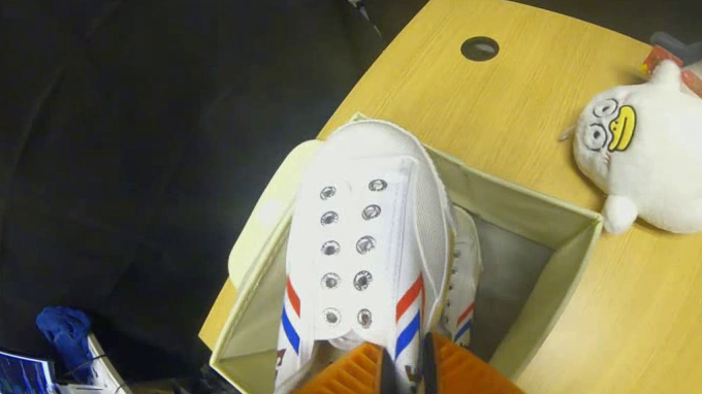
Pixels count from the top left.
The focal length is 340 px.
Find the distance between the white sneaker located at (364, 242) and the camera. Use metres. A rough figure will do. 0.14
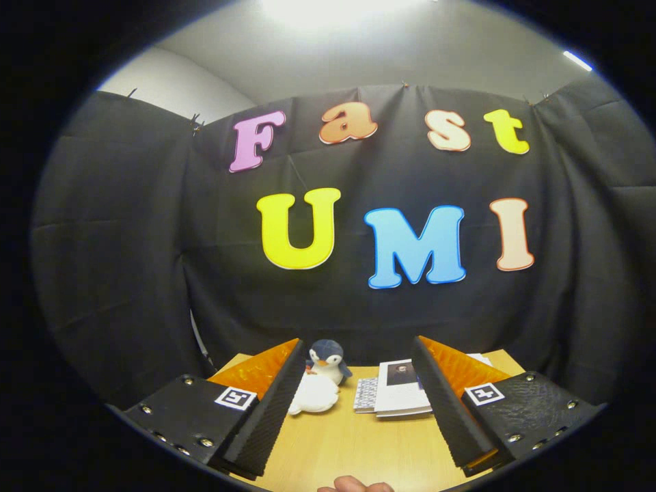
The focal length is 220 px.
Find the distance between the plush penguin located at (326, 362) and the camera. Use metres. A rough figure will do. 0.56
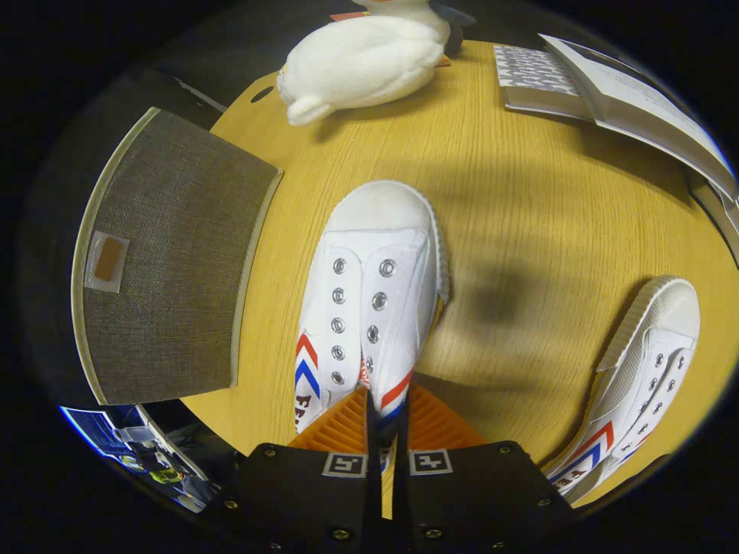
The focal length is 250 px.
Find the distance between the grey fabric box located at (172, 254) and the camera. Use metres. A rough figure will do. 0.15
